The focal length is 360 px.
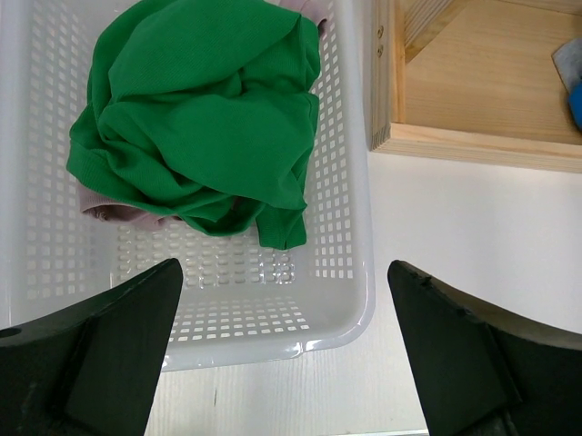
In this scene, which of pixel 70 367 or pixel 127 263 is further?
pixel 127 263

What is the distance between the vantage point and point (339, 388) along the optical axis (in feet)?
1.207

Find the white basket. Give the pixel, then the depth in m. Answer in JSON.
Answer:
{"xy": [359, 228], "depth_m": 0.283}

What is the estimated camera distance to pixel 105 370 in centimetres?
8.7

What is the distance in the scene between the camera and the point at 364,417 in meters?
0.369

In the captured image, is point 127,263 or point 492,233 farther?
point 492,233

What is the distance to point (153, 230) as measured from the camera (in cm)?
34.5

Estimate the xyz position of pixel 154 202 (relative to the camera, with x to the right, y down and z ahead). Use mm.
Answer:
(-107, -15, 274)

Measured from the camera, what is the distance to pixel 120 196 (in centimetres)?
25.5

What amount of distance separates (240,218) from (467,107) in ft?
1.033

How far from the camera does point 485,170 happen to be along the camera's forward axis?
0.429 m

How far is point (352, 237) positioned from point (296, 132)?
0.097 m

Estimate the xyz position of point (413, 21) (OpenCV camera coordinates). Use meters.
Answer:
(0.122, -0.202, 0.354)

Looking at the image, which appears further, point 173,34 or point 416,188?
point 416,188

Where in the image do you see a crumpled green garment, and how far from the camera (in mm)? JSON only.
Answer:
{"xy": [200, 118], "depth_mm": 262}

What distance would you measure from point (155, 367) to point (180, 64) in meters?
0.218

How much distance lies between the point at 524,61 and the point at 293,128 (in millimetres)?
366

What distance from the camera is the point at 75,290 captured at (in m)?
0.297

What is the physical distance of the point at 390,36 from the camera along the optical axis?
0.370 meters
